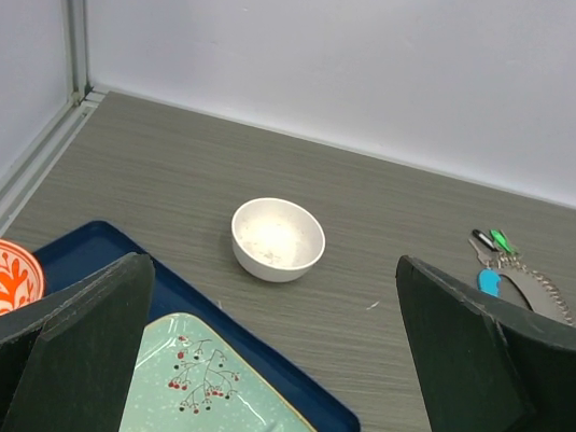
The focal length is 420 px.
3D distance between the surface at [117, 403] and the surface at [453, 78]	0.713 meters
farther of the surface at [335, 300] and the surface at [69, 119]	The surface at [69, 119]
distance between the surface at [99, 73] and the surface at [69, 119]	0.123 meters
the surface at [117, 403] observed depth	0.117 meters
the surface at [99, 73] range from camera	0.705 meters
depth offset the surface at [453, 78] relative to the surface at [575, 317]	0.096 meters
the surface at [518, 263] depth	0.648 meters
